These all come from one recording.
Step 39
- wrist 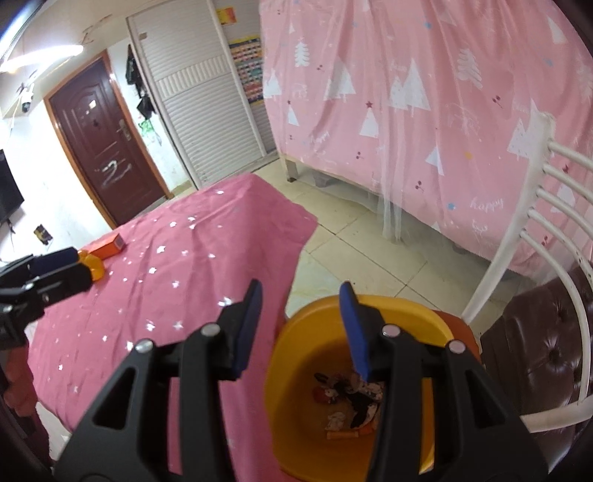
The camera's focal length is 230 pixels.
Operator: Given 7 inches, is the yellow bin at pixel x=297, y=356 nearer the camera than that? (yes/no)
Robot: no
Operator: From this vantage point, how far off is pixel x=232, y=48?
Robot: Close to 58.7 inches.
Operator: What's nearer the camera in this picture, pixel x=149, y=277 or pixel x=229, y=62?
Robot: It looks like pixel x=149, y=277 is nearer.
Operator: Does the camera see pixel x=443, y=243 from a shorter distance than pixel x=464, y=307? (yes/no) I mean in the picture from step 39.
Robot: no
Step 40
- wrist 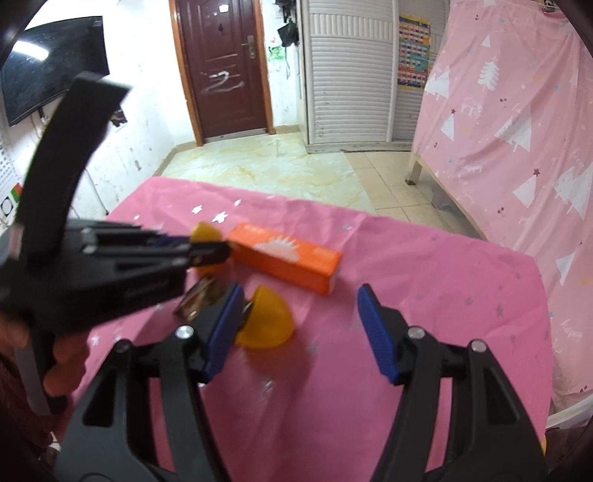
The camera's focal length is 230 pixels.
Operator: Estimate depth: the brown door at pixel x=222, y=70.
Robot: I'd estimate 70.4 inches.
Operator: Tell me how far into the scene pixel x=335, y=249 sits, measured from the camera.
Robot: That's 7.7 inches.
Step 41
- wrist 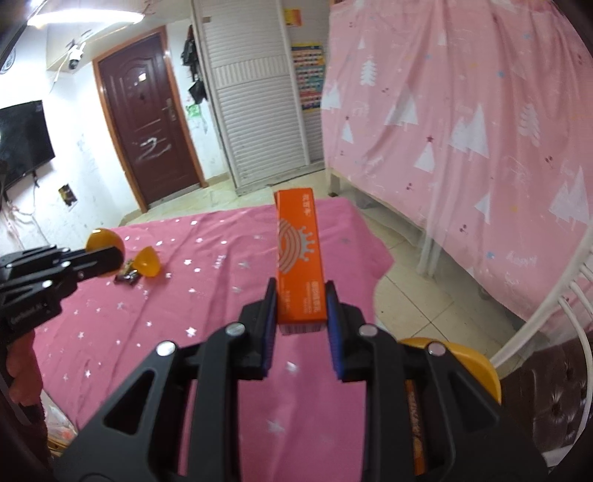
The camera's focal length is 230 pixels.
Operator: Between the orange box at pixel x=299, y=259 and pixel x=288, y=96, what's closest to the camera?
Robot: The orange box at pixel x=299, y=259, it seems.
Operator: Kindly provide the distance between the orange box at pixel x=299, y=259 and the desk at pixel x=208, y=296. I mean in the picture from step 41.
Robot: Approximately 6.1 inches.
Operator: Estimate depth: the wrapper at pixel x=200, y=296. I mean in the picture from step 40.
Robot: The camera is 6.1 inches from the wrapper at pixel x=200, y=296.
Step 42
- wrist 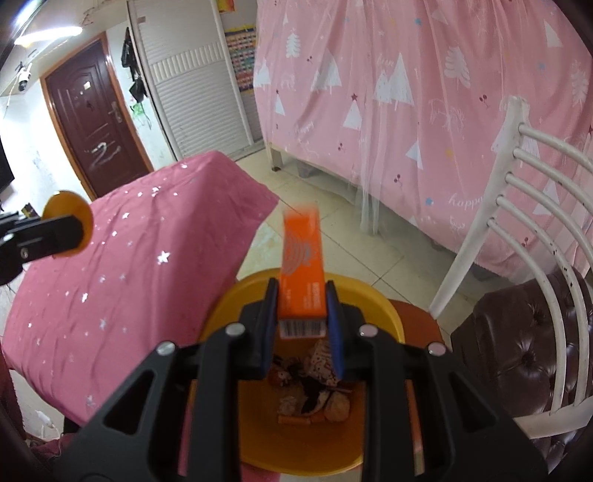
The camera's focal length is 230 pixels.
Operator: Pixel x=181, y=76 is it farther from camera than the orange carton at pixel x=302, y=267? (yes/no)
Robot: yes
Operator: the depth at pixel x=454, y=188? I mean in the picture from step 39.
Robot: About 27.2 inches from the camera.
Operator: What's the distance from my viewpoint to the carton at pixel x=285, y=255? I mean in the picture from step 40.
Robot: 6.5 inches.
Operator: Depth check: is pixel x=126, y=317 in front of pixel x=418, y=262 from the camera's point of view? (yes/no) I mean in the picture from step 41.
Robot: yes
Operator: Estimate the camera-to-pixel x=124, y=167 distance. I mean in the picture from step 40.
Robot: Approximately 53.0 inches.
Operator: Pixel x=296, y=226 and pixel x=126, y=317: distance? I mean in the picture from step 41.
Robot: roughly 9.7 inches
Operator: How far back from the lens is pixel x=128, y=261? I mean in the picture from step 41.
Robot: Maybe 10.7 inches.
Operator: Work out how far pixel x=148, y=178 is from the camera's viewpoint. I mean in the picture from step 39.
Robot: Roughly 84.3 inches.
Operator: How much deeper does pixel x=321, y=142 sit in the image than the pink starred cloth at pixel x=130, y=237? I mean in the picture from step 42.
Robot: Approximately 37.7 inches.
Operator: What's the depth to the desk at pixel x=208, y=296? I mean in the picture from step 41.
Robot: Estimated at 8.8 inches.
